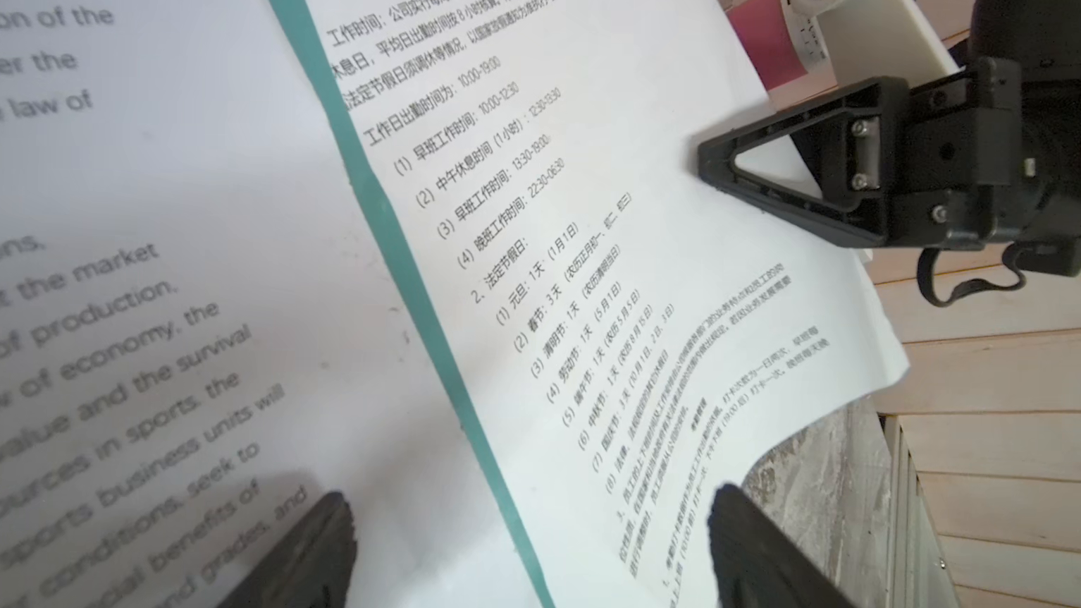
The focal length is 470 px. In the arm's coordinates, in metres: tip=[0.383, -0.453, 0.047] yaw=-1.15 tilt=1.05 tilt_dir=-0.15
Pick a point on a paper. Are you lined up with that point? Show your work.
Paper: at (146, 355)
Spot straight below the gripper: (443, 502)
Offset right in the image ≈ -0.063 m
Offset up in the image ≈ 0.026 m
Image right, in the arm's axes = (cos(yaw), sin(yaw)) = (cos(-1.15), sin(-1.15)) = (0.408, -0.913)
Image up, in the arm's axes = (-sin(yaw), cos(yaw)) = (0.913, 0.408)
Move = offset right × image right + offset up × image up = -0.063 × (0.408, -0.913) + 0.026 × (0.913, 0.408) = (-0.002, 0.068) m
New position = tip + move = (0.383, -0.453) + (-0.002, 0.068) = (0.381, -0.385) m
Length of the move = √((-0.002)² + 0.068²) = 0.068 m
Lined up (within 0.02 m)? 0.068 ≥ 0.02, so no
